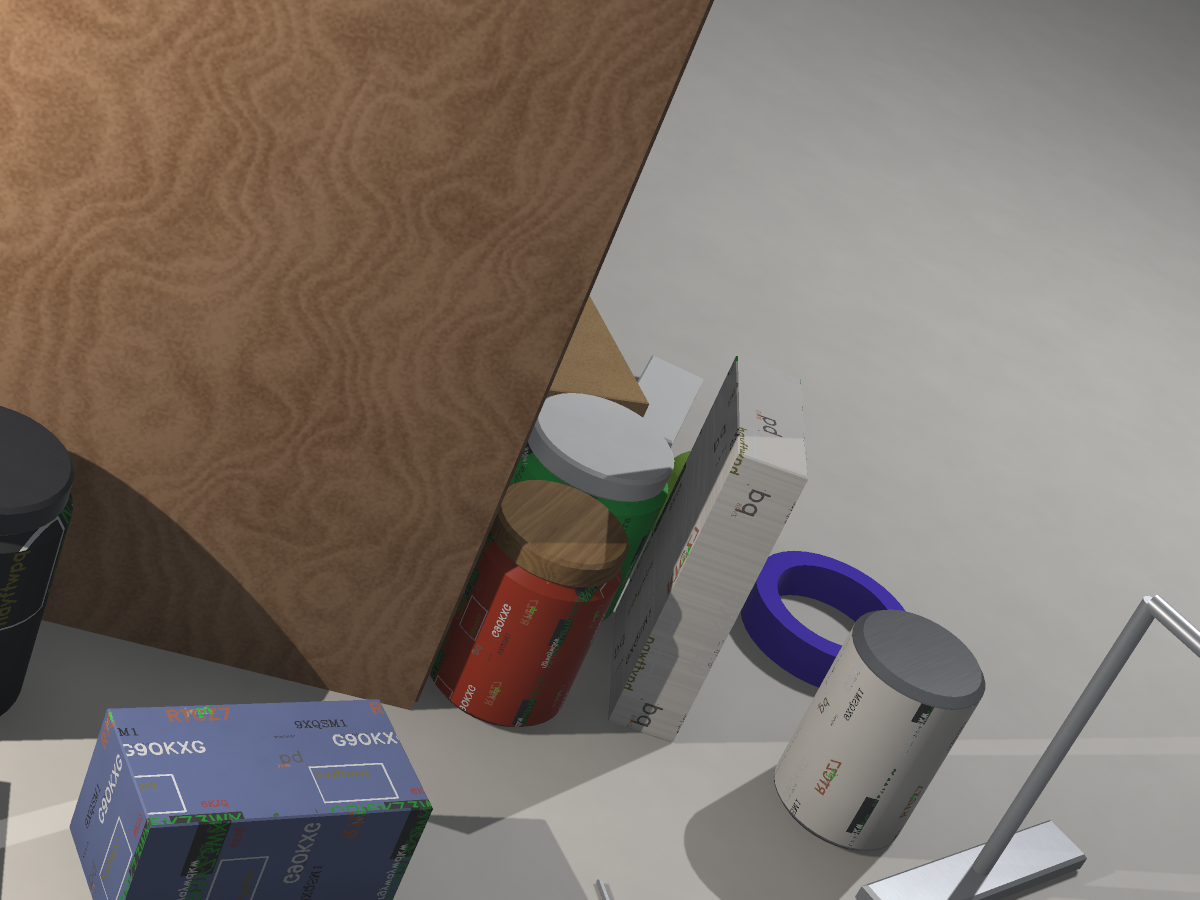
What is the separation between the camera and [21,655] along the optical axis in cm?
90.8

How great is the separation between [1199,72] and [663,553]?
5.881 ft

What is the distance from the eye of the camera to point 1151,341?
1817 mm

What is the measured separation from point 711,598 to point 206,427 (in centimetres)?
27.3

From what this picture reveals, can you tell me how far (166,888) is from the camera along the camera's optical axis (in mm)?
837

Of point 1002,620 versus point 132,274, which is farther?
point 1002,620

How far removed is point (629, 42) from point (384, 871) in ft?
1.212

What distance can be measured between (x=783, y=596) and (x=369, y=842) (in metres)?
0.441

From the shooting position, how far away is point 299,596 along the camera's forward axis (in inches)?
39.18

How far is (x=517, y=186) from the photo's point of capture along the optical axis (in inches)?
34.71

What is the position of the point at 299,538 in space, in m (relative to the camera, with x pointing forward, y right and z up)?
(0.976, -0.143, -0.042)

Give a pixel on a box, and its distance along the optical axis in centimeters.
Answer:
(708, 548), 102.9 centimeters

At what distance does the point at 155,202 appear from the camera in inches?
34.47

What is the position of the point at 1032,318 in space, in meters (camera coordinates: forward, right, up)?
(1.760, 0.371, 0.113)

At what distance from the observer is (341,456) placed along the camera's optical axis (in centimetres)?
95.2

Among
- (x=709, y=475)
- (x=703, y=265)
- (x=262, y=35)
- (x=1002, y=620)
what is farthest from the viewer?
(x=703, y=265)

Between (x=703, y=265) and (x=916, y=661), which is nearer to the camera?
(x=916, y=661)

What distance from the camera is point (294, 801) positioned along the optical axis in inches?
33.47
